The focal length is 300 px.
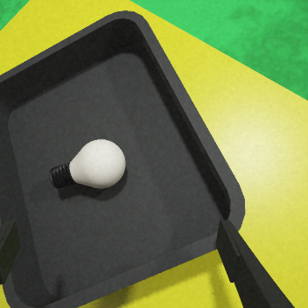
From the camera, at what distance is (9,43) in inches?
11.83

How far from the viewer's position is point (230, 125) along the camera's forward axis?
0.738 ft

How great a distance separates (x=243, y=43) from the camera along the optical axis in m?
0.24

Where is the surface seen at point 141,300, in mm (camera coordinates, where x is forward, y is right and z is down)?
(203, -9, 98)

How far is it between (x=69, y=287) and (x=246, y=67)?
0.691 feet

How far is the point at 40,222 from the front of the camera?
23.1 cm

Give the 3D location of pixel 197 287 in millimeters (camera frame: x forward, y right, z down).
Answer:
(198, 27, 86)

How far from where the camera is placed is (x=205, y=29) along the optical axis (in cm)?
25.5

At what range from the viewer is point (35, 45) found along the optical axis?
0.29 metres

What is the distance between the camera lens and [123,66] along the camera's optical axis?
0.26 metres

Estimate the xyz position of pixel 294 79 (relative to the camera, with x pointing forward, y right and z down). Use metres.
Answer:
(0.227, 0.102, -0.055)

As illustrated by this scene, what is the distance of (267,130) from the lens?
21.8 centimetres

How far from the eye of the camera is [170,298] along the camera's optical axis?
0.20 meters
